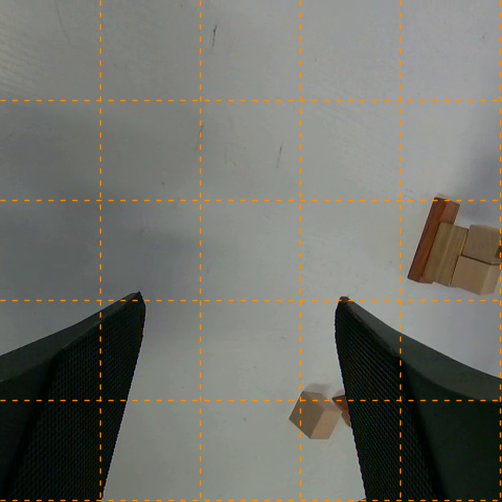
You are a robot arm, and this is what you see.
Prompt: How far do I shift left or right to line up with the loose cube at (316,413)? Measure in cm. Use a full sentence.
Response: The horizontal offset in the image from the tool tip to the loose cube at (316,413) is 6cm right.

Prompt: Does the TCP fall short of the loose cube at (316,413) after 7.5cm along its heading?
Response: nope

